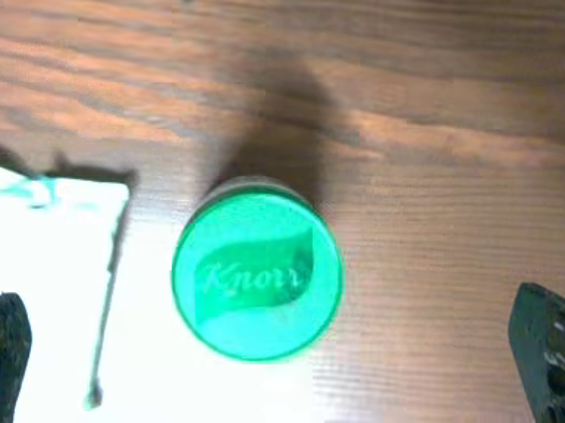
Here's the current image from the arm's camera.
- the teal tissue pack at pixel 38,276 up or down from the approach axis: down
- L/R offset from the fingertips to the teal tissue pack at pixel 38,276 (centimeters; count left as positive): 11
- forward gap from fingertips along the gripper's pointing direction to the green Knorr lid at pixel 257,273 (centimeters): 7
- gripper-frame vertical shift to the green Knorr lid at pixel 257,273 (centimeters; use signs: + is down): 4
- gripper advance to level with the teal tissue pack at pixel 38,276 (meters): 0.12
